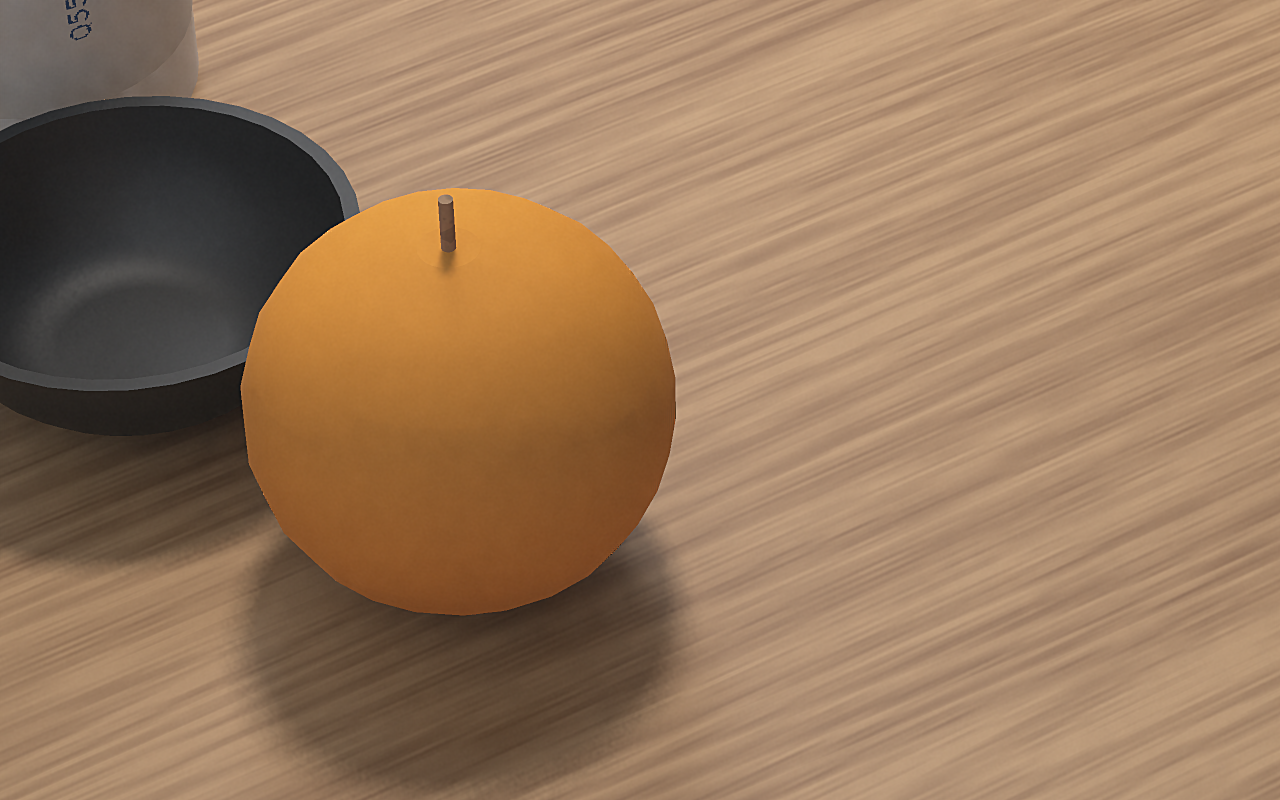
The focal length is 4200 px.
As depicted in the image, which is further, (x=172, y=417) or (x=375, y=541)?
(x=172, y=417)

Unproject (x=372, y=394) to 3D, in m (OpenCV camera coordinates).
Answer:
(-0.043, -0.001, 0.680)

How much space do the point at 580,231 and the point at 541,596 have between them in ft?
0.202

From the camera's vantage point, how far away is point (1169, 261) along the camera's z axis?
2.595 feet

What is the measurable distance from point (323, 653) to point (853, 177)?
0.523ft

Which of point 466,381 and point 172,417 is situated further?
point 172,417

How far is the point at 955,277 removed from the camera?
0.789m

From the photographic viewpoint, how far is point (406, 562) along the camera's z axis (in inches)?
27.15

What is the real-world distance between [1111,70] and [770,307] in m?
0.099

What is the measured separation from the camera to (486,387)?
678mm

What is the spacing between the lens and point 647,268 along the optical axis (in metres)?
0.793

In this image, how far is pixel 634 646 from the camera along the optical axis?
0.717 meters

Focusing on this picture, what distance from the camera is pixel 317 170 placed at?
77.3 centimetres

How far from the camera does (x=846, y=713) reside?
0.704m

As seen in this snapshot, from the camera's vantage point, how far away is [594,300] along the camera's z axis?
0.692m

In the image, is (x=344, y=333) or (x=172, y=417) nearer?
(x=344, y=333)

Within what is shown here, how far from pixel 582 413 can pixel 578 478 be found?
0.43 inches

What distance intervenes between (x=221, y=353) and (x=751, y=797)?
14.5cm

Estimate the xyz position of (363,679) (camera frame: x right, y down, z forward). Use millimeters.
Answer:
(-47, 47, 713)

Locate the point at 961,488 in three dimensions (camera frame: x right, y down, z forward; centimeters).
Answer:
(5.7, 1.6, 74.5)
